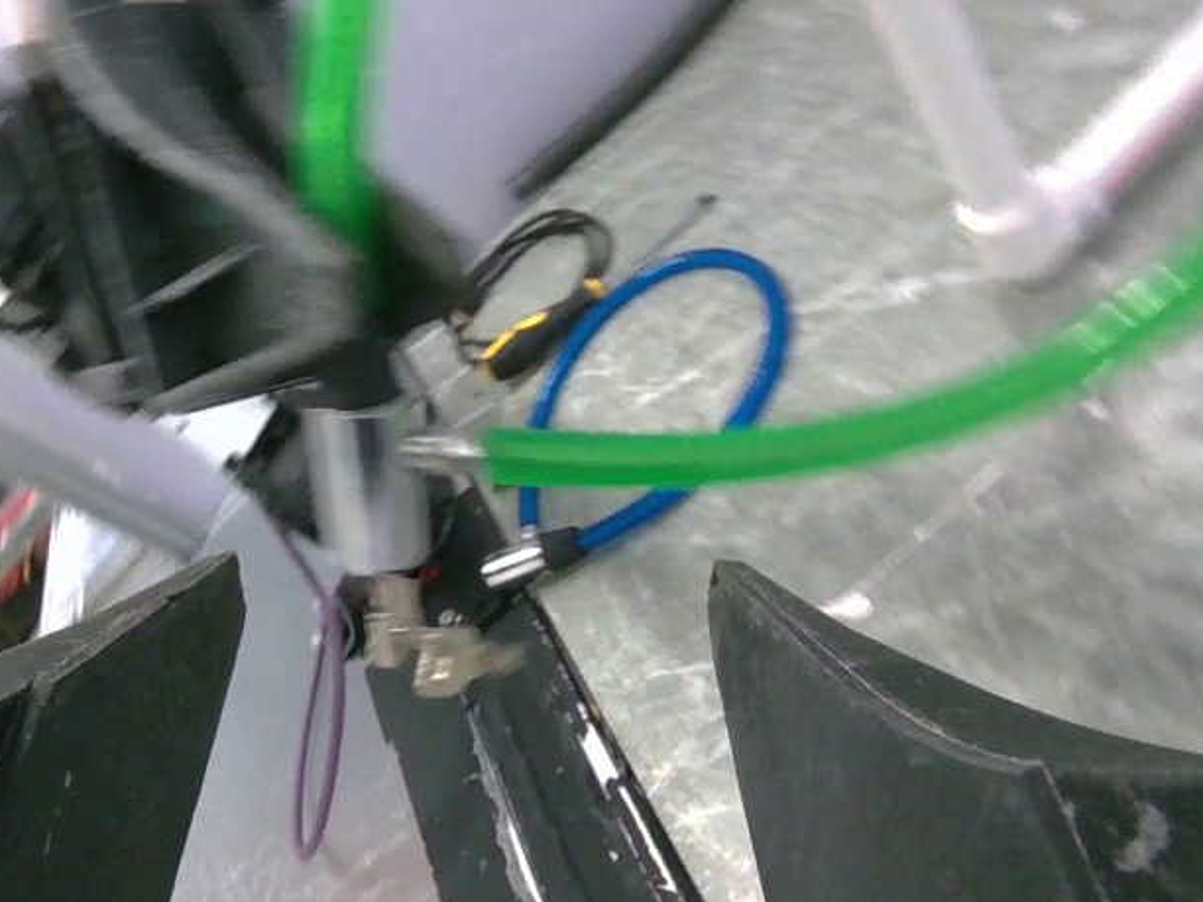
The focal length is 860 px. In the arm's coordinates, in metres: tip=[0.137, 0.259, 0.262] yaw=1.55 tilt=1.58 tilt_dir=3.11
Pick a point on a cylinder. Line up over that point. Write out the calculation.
Cylinder: pixel (364, 490)
Where the gripper would land: (972, 886)
Gap right in the image ≈ -0.029 m
Gap up in the image ≈ 0.032 m
Image right, in the arm's axes = (cos(yaw), sin(yaw)) = (cos(1.55), sin(1.55)) = (0.021, 1.000)
Image up, in the arm's axes = (-sin(yaw), cos(yaw)) = (-1.000, 0.021)
Move = gap right × image right + gap up × image up = -0.029 × (0.021, 1.000) + 0.032 × (-1.000, 0.021) = (-0.033, -0.028) m
Target = tip + move = (0.137, 0.259) + (-0.033, -0.028) = (0.104, 0.231) m
Length of the move = √((-0.033)² + (-0.028)²) = 0.043 m
Lined up to begin with (within 0.02 m)? 0.043 ≥ 0.02, so no
